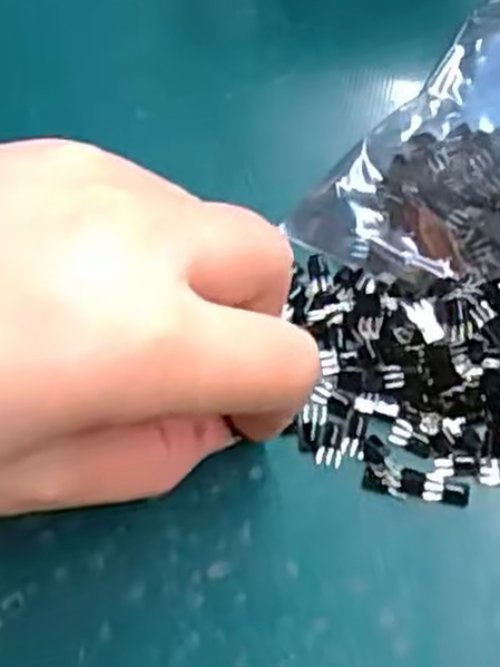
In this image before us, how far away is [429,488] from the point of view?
235 millimetres

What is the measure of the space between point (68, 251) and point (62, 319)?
0.044 feet

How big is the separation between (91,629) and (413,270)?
124mm

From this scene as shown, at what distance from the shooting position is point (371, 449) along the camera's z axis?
239 mm

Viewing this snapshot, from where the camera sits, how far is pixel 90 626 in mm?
230

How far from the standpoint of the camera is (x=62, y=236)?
0.17 m

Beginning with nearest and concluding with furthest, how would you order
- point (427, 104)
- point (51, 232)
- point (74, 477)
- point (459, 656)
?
point (51, 232)
point (74, 477)
point (459, 656)
point (427, 104)

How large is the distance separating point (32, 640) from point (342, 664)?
7.4 cm

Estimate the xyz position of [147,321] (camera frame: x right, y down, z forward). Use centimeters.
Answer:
(-1.8, -0.3, 16.2)

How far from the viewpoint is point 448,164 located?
0.859ft

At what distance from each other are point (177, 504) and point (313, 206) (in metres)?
0.09

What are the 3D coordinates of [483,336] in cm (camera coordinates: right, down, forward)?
(6.4, 0.1, 23.7)

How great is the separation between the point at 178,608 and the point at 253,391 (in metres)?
0.07

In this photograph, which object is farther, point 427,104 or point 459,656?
point 427,104

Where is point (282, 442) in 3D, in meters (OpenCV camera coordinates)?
(0.009, 0.028, 0.243)

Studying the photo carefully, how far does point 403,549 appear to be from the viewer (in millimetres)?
231

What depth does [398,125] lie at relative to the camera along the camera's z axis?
0.27 meters

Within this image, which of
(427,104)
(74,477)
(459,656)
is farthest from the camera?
(427,104)

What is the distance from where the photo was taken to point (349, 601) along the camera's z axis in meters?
0.23

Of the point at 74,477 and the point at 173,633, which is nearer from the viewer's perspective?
the point at 74,477

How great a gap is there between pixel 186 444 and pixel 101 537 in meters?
0.04

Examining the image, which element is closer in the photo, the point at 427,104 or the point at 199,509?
the point at 199,509

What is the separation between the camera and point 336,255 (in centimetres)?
26.1
